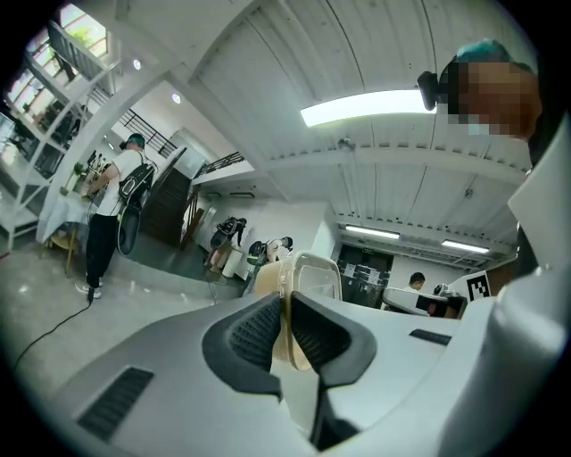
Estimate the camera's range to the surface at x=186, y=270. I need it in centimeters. About 221 cm.
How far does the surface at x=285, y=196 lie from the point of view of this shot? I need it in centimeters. I'd say 355 cm.
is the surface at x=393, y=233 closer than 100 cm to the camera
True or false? False
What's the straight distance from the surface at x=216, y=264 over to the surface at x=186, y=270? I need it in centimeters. That's roughly 101 cm.
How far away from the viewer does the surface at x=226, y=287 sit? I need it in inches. Approximately 99 in.
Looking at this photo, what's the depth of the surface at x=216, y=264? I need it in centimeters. It's about 320 cm away.
